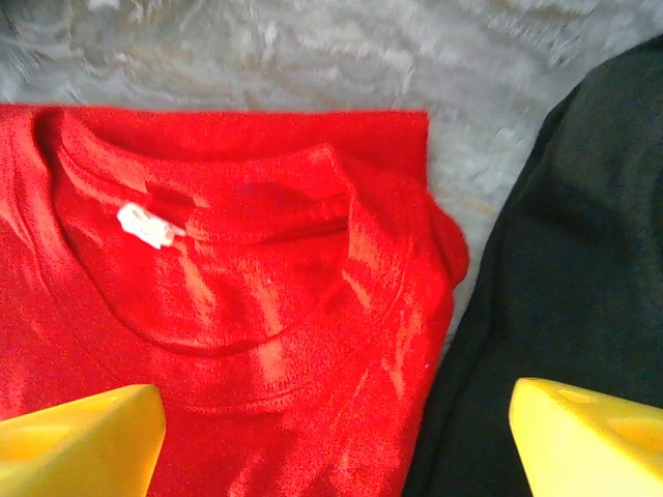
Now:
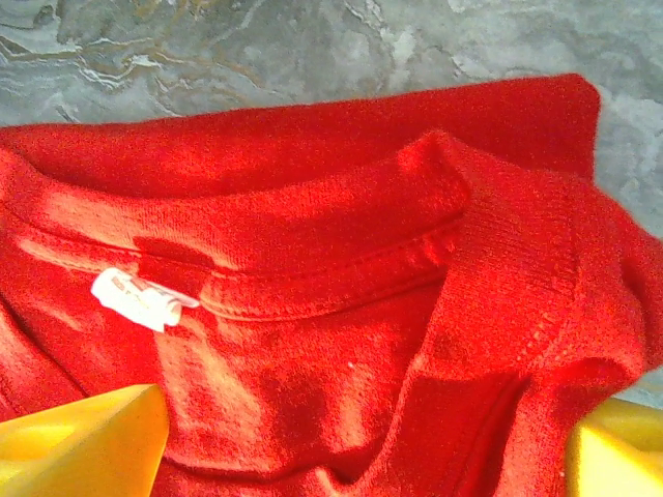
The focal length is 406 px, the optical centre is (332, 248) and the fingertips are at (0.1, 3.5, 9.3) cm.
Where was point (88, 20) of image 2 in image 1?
[88, 34]
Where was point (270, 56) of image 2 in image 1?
[195, 45]
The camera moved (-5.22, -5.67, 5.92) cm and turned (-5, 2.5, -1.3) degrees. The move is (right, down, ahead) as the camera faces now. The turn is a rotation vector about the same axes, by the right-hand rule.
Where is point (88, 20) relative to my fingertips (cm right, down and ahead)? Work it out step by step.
In image 1: (88, 34)
Lens distortion: small
With the camera's turn undone = (88, 34) rotated by (5, -2.5, 1.3) degrees = (55, -27)
Parallax in y = -27 − 20 = -47 px
Pixels from centre = -27 − 248 = -275 px
Depth = (focal length × move down − pixels from centre × move ahead) ÷ parallax = (406 × (-5.67) − (-275) × 5.92) ÷ (-47) = (-2302.02 − (-1628)) ÷ (-47) = -674.02 ÷ (-47) = 14.3 cm
Right of the camera ≈ -8.7 cm
Down from the camera ≈ -8.2 cm
From the fingertips = (right, down, depth) − fingertips = (-8.7, -8.2, 14.3) − (0.1, 3.5, 9.3) = (-8.8, -11.7, 5.0) cm
Would the fingertips close on that exact spot? no
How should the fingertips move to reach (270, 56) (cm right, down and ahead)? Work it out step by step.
In image 1: (195, 45)
Lens distortion: small
With the camera's turn undone = (195, 45) rotated by (5, -2.5, 1.3) degrees = (173, -9)
Parallax in x = 173 − 270 = -97 px
Pixels from centre = 173 − 332 = -159 px
Depth = (focal length × move right − pixels from centre × move ahead) ÷ parallax = (406 × (-5.22) − (-159) × 5.92) ÷ (-97) = (-2119.32 − (-941.28)) ÷ (-97) = -1178.04 ÷ (-97) = 12.1 cm
Right of the camera = (x − centre x) × depth ÷ focal length = (270 − 332) × 12.1 ÷ 406 = -1.8 cm
Down from the camera = (y − centre y) × depth ÷ focal length = (56 − 248) × 12.1 ÷ 406 = -5.7 cm
From the fingertips = (right, down, depth) − fingertips = (-1.8, -5.7, 12.1) − (0.1, 3.5, 9.3) = (-1.9, -9.2, 2.8) cm
Would the fingertips close on that exact spot? no
